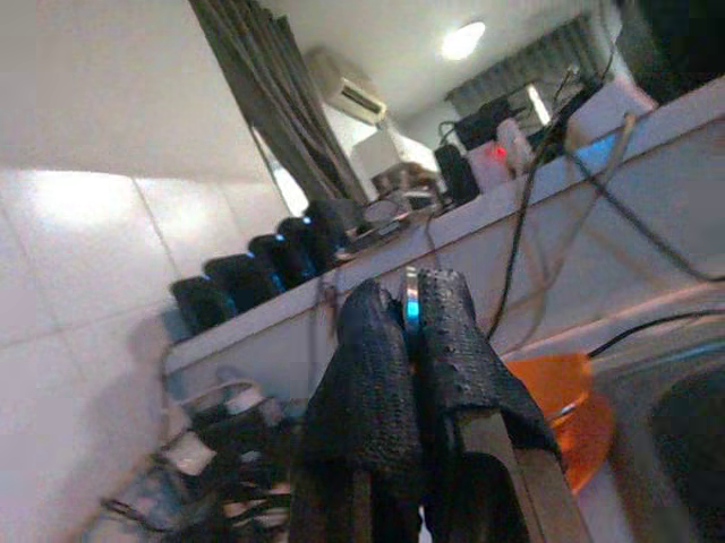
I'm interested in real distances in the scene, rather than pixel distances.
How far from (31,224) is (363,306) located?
2.709 ft

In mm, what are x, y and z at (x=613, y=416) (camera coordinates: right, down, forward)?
(217, 129, 394)

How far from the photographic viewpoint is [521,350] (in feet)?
1.94

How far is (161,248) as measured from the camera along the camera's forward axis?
0.93 metres

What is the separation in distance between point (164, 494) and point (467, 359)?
2.587ft

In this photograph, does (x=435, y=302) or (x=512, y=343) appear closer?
(x=435, y=302)

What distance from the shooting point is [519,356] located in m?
0.59

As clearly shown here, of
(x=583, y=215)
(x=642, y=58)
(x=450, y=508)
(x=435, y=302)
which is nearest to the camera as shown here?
(x=450, y=508)

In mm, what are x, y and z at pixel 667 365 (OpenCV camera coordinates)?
(310, 99, 461)

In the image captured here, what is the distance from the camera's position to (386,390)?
65 millimetres

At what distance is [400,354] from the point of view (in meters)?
0.07

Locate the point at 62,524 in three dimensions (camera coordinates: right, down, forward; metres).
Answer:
(-0.392, 0.329, 0.580)

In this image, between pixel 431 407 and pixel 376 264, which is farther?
pixel 376 264

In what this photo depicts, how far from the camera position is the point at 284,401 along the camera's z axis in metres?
0.73

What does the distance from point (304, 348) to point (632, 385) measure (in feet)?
1.45

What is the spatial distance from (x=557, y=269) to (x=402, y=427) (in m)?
0.55

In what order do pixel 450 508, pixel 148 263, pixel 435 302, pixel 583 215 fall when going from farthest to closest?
pixel 148 263, pixel 583 215, pixel 435 302, pixel 450 508

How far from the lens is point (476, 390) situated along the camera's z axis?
0.06m

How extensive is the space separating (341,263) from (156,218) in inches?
20.32

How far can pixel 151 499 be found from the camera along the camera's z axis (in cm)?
68.9

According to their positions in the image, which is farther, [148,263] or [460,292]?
[148,263]

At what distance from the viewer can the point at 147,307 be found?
2.753 ft

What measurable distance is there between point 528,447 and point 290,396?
704 millimetres
